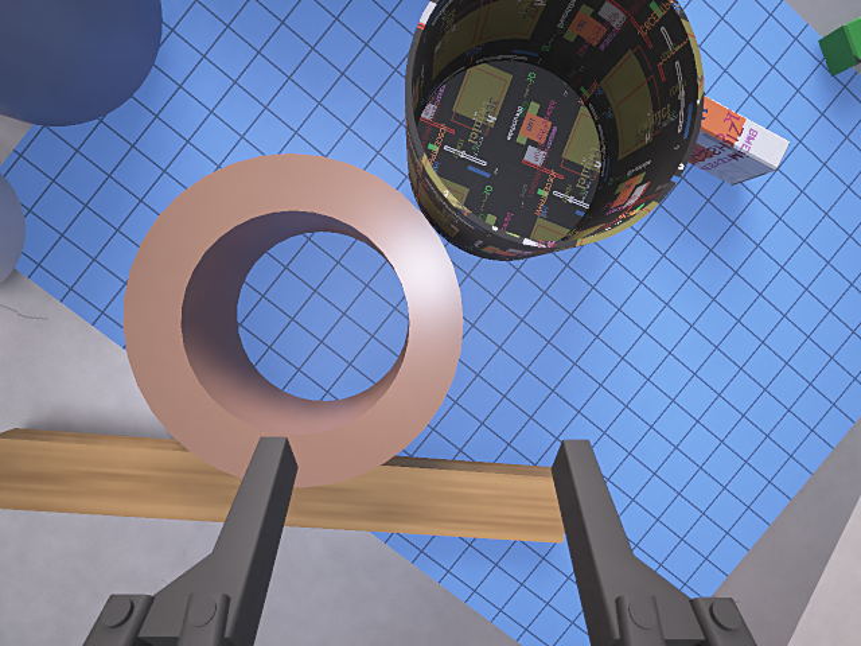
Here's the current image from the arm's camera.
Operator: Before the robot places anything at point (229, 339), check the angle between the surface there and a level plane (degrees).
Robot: 90°
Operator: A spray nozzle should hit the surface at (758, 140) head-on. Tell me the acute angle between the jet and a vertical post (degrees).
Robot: 0°
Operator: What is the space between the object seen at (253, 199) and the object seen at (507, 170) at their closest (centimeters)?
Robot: 0.6 cm
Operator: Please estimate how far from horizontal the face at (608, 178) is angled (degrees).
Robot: 89°
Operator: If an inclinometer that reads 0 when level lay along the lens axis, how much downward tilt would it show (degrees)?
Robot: 85°
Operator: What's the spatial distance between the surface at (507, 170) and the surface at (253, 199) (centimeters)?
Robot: 10.9 cm
